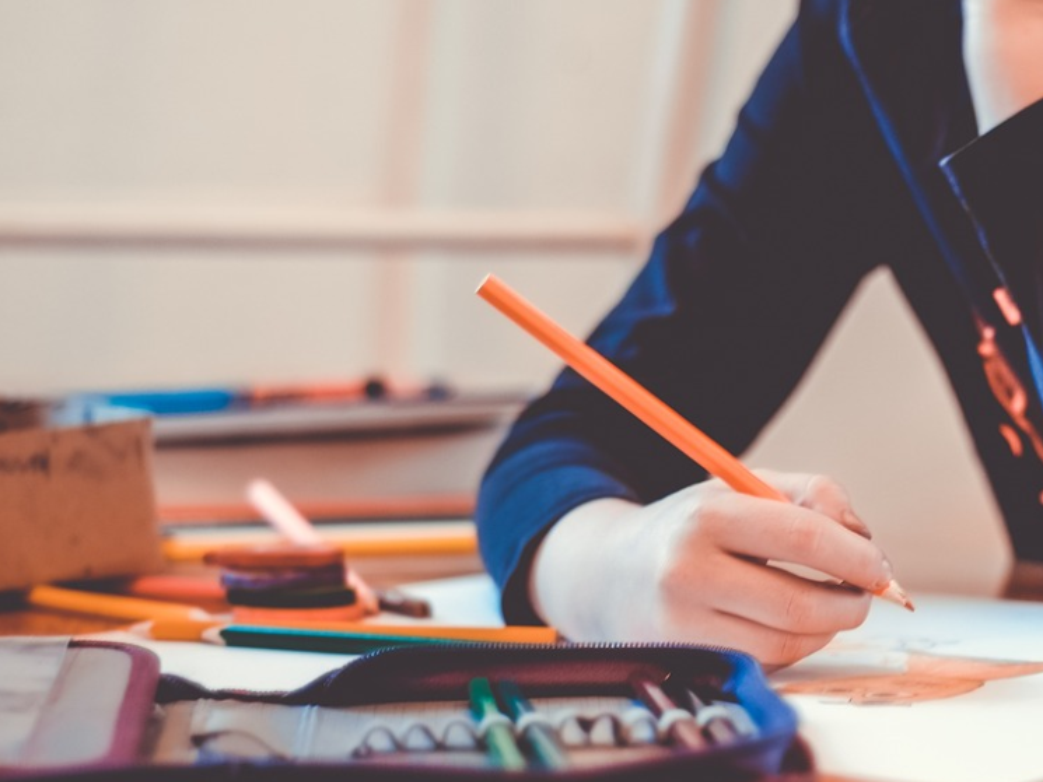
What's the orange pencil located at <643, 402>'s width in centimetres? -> 0.8cm
